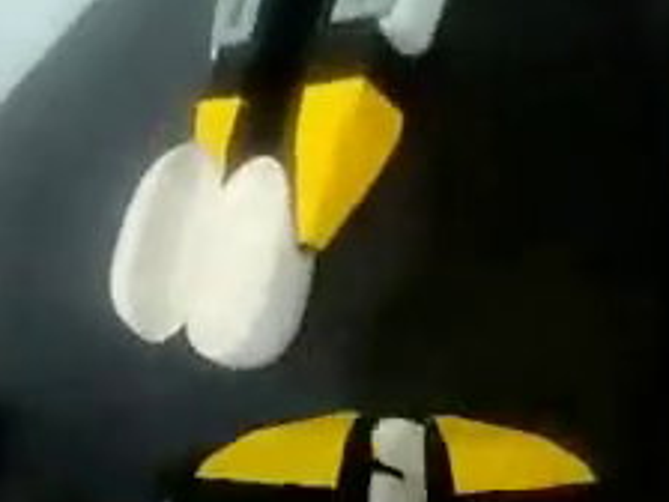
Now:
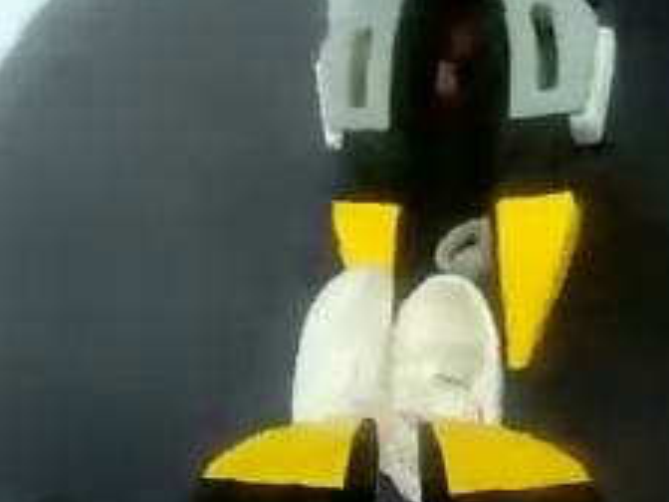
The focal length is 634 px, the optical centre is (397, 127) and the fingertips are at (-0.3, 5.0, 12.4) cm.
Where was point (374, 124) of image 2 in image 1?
[240, 38]
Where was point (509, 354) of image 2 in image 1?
[297, 222]
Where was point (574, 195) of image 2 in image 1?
[392, 99]
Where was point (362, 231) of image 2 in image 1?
[210, 122]
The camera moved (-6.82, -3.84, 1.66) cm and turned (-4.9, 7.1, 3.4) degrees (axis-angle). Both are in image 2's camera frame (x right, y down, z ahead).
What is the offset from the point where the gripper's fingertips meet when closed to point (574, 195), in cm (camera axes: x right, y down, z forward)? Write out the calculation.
Same point in image 1: (392, 99)
Lens distortion: small
Without the rotation = (392, 99) rotated by (4.9, -7.1, -3.4) degrees = (309, 47)
Parallax in x = 309 - 574 = -265 px
Pixels from centre = 309 - 397 = -88 px
Depth = (focal length × move right - pixels from centre × move ahead) / parallax = (634 × (-6.82) - (-88) × 1.66) / (-265) = (-4323.88 - (-146.08)) / (-265) = -4177.8 / (-265) = 15.8 cm
Right of the camera = (x - centre x) × depth / focal length = (574 - 397) × 15.8 / 634 = 4.4 cm
Down from the camera = (y - centre y) × depth / focal length = (195 - 127) × 15.8 / 634 = 1.7 cm
From the fingertips = (right, down, depth) - fingertips = (4.4, 1.7, 15.8) - (-0.3, 5.0, 12.4) = (4.7, -3.3, 3.4) cm
Between the fingers? no
